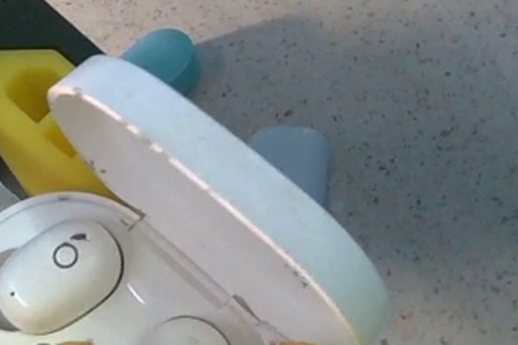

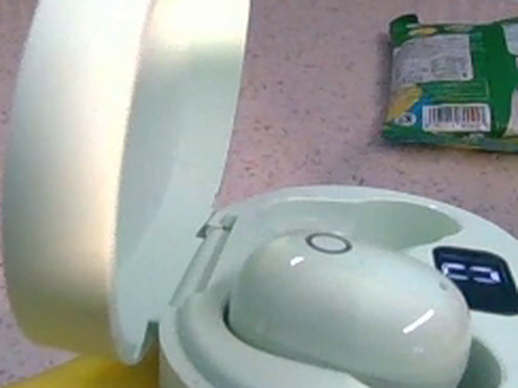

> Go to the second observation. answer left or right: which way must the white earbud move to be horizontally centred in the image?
left
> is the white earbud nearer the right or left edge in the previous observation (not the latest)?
left
